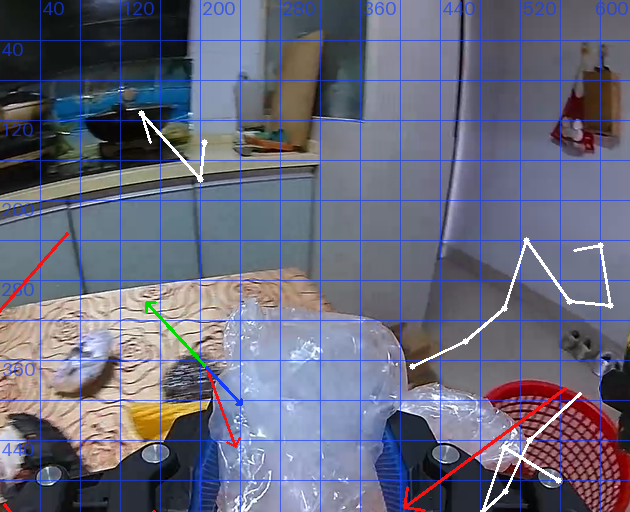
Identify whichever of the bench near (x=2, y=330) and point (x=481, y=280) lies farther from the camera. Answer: Point (x=481, y=280)
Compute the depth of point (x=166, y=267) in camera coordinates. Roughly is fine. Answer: ~102 cm
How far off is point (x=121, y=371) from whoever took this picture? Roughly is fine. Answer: ~33 cm
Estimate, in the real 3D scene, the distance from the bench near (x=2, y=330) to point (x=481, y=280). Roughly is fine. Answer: ~237 cm
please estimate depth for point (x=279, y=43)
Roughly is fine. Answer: ~128 cm
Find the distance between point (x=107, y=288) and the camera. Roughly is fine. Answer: ~94 cm
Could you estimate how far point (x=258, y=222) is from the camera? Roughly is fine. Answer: ~112 cm
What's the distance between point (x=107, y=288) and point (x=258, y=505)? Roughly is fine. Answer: ~105 cm
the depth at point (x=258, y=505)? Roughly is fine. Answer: ~7 cm
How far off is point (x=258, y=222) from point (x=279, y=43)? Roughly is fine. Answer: ~77 cm
